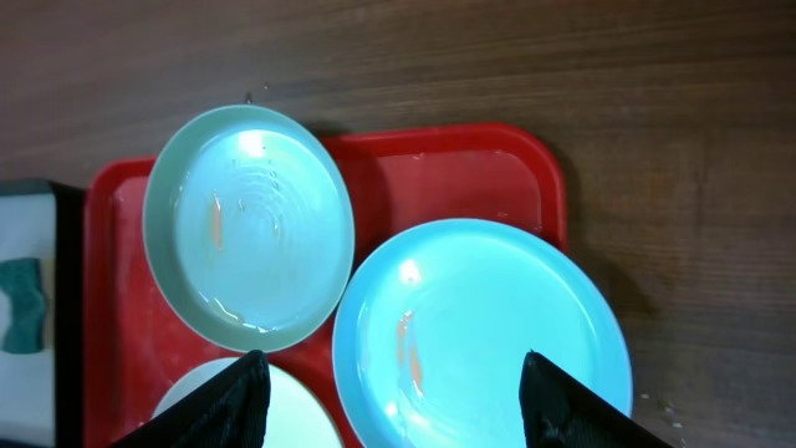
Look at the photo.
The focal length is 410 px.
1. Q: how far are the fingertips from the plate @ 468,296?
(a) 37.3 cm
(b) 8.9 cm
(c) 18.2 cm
(c) 18.2 cm
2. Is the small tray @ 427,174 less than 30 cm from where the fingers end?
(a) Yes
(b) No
(a) Yes
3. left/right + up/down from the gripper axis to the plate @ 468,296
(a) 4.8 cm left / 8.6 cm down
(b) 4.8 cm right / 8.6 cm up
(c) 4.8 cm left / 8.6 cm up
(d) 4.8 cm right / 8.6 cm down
(d) 4.8 cm right / 8.6 cm down
